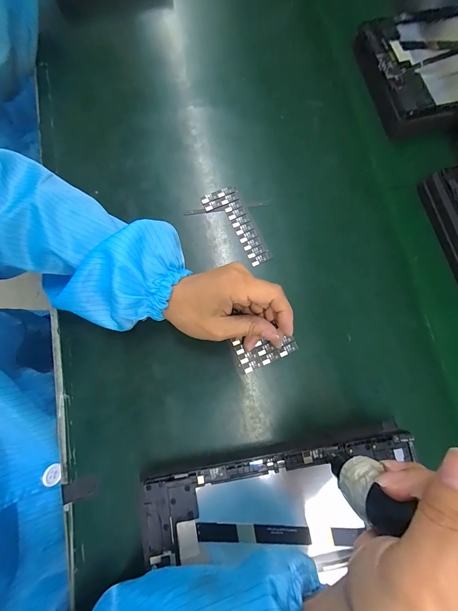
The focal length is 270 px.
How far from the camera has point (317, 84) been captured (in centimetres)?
34.4

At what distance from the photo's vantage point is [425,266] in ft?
0.991

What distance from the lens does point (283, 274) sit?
302 mm

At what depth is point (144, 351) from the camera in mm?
285

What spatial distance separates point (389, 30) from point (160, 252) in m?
0.411

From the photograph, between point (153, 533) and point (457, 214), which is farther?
point (457, 214)

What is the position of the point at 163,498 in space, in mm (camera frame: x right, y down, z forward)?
(-56, 165, 235)

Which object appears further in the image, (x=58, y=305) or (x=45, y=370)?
(x=45, y=370)

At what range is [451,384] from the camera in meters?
0.274

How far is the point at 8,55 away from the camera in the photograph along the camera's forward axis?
0.331m

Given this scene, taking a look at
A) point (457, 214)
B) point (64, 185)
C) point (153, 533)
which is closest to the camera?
point (153, 533)

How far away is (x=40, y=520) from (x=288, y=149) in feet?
1.559

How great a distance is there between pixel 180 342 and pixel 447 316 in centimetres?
28.3

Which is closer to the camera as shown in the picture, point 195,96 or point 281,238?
point 281,238

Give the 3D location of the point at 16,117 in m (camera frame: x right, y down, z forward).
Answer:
(-0.352, -0.312, 0.453)

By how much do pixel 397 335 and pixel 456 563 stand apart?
0.715ft

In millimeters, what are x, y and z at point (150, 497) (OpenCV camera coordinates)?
(-67, 165, 234)

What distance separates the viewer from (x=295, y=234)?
309 mm

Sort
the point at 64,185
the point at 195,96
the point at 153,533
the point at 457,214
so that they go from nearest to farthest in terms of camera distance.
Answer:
the point at 153,533 < the point at 64,185 < the point at 457,214 < the point at 195,96

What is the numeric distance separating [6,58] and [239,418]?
503mm

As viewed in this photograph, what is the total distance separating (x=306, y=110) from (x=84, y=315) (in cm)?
35.3

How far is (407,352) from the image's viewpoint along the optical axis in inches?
11.24

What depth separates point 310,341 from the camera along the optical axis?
11.43 inches
